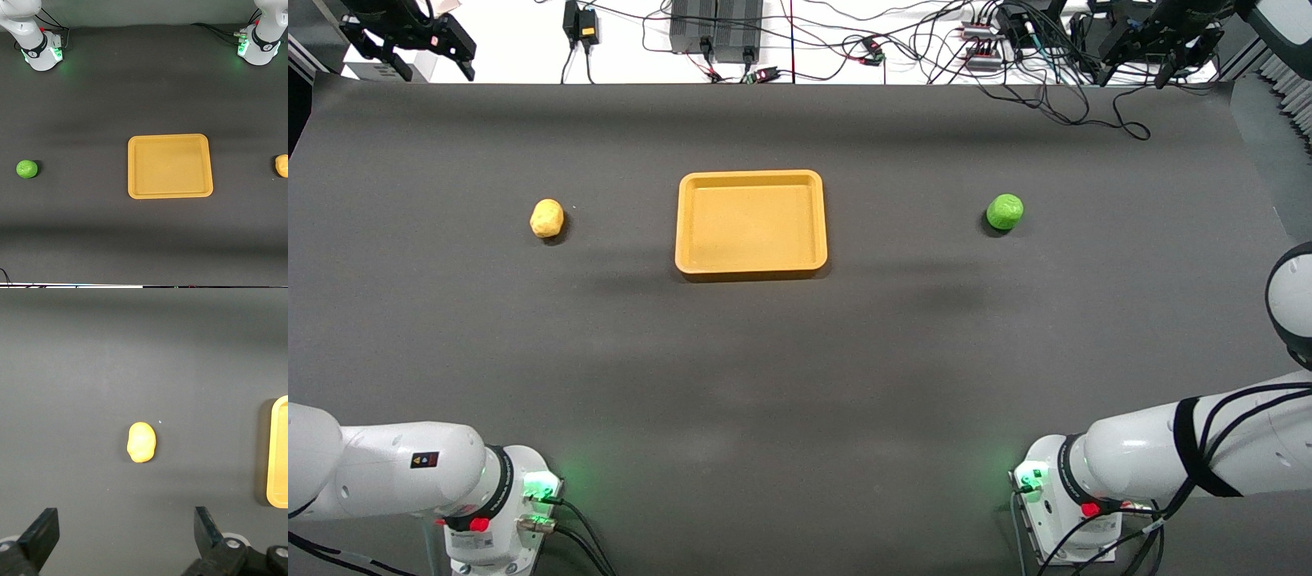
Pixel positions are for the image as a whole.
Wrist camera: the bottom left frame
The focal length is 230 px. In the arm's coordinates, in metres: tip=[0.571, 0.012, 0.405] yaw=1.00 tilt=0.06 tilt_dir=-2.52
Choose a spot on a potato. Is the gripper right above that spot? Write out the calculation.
Potato: at (141, 442)
Going straight down, the gripper lands at: (146, 451)
Offset right in the picture ~ -0.011 m
Offset up in the picture ~ 0.020 m
Picture right, in the arm's axes = (cos(yaw), sin(yaw)) = (cos(1.00), sin(1.00)) = (0.540, 0.841)
Picture up, in the arm's axes = (-sin(yaw), cos(yaw)) = (-0.841, 0.540)
Move = offset right * picture right + offset up * picture up = -0.011 * (0.540, 0.841) + 0.020 * (-0.841, 0.540) = (-0.023, 0.002) m
Goal = tip + move = (0.571, 0.012) + (-0.023, 0.002) = (0.548, 0.014) m
Distance to move = sqrt((-0.023)**2 + 0.002**2) = 0.023 m
Lined up (within 0.02 m)? 0.023 >= 0.02, so no
